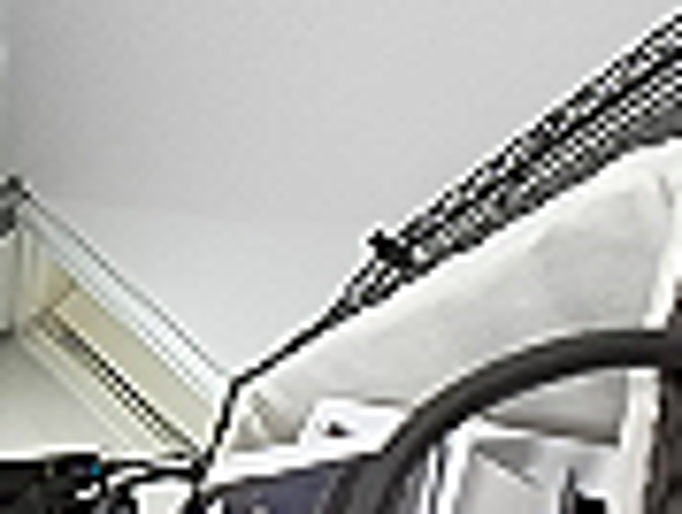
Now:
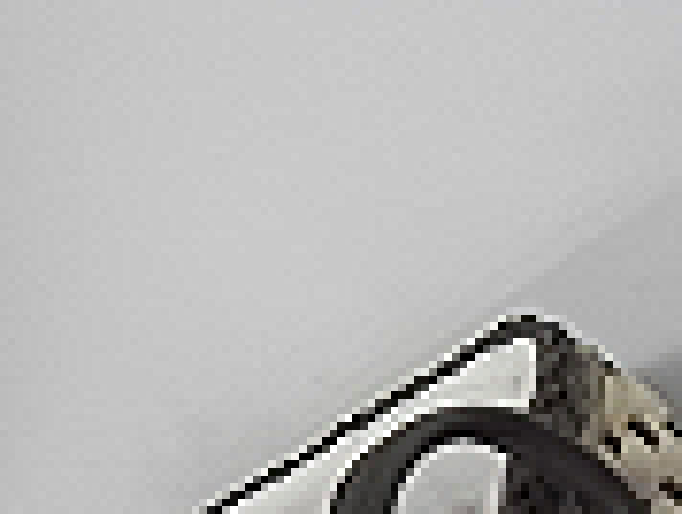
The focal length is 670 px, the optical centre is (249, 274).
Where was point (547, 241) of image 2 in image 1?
out of view
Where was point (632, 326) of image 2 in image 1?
out of view
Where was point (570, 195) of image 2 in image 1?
out of view
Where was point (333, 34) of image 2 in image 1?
out of view
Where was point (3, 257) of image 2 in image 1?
out of view
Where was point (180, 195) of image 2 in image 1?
out of view
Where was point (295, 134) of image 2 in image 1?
out of view
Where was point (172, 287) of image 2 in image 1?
out of view
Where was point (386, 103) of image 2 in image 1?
out of view
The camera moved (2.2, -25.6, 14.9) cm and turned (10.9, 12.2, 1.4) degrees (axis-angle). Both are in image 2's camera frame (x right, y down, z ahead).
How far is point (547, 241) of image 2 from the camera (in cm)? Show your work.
In image 1: out of view, so can't triangulate
Depth: about 34.7 cm
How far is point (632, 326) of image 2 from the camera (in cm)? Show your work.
In image 1: out of view, so can't triangulate
Depth: about 35.0 cm
